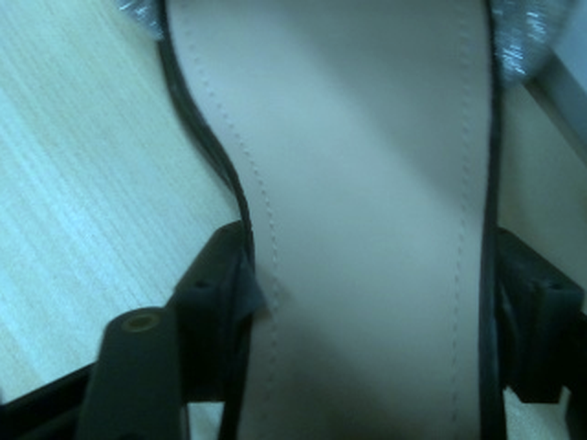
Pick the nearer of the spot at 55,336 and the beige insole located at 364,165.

the beige insole located at 364,165

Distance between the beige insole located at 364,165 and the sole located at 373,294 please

0.026 metres

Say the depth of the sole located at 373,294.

0.079 metres

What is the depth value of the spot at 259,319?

0.080 metres

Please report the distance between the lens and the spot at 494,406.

0.073 metres

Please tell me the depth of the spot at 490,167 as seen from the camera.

0.080 metres

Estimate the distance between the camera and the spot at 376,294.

0.079 metres

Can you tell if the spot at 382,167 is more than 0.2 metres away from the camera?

no

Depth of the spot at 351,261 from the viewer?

0.080 metres

